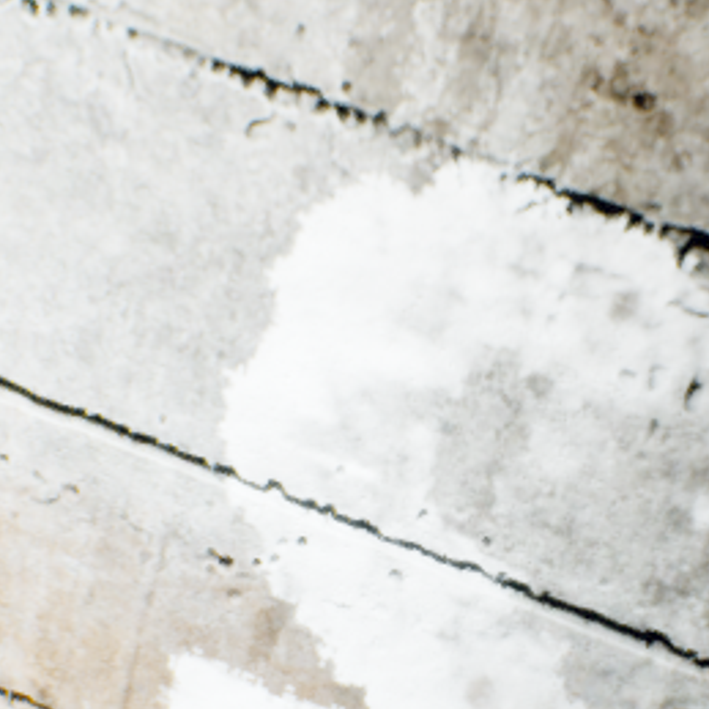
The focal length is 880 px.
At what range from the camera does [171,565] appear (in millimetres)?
878

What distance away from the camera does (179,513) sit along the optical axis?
87cm

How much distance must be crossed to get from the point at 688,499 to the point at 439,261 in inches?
11.7

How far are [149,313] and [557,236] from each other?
1.23 feet

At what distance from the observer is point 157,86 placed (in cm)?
83

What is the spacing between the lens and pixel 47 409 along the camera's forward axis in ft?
2.94

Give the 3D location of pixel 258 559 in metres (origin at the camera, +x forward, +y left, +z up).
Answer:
(0.85, 0.09, -0.20)

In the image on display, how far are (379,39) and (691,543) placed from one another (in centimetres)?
49

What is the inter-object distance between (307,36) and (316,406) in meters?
0.30

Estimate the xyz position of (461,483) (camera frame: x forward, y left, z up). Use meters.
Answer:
(0.78, -0.10, -0.12)

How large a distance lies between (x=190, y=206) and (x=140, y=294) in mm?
92

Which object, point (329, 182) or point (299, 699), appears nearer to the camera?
point (329, 182)

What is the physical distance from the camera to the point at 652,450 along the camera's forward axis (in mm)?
731

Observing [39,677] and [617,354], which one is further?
[39,677]

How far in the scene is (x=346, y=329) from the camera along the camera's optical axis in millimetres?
802

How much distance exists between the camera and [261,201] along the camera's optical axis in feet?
2.66

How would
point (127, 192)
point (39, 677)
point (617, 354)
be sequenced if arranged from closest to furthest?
point (617, 354), point (127, 192), point (39, 677)

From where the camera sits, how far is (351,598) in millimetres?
826

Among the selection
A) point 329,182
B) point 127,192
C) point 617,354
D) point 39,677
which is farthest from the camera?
point 39,677

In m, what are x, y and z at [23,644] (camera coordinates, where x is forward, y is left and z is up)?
(0.94, 0.35, -0.31)

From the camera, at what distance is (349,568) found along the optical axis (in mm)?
824

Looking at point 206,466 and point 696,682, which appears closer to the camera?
point 696,682

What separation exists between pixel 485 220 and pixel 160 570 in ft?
1.52
